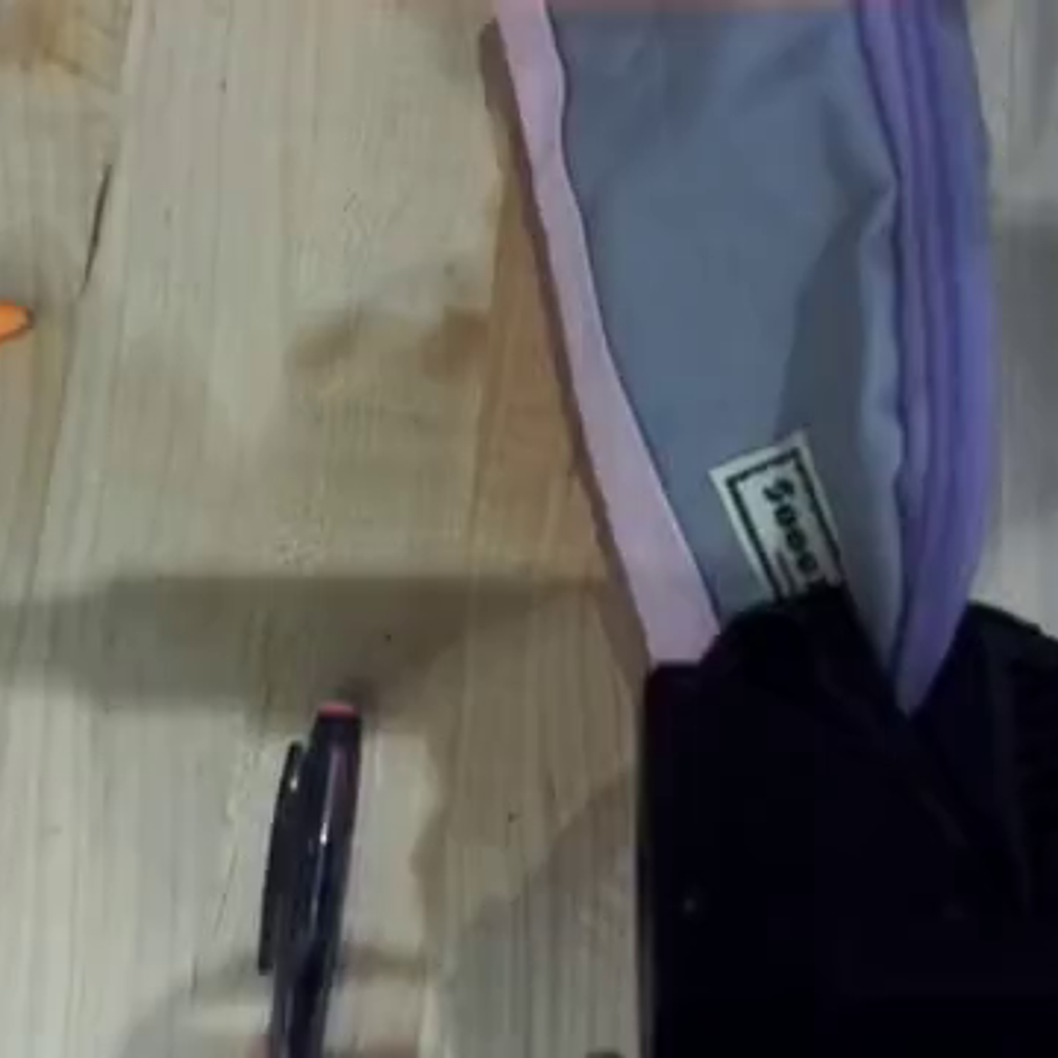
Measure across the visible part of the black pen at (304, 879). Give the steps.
True size: about 1.6 cm
Edges: (268, 875), (344, 884)
Size in pixels = sqrt((344 - 268)^2 + (884 - 875)^2) = 77 px
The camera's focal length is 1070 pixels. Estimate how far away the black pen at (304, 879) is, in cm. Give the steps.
Distance = focal length * true size / size in pixels = 1070 * 1.6 / 77 = 22.2 cm
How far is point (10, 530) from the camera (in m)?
0.23
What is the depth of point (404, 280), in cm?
25.6
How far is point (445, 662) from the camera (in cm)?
24.3
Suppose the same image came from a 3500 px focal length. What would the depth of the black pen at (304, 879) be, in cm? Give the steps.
Distance = focal length * true size / size in pixels = 3500 * 1.6 / 77 = 72.7 cm
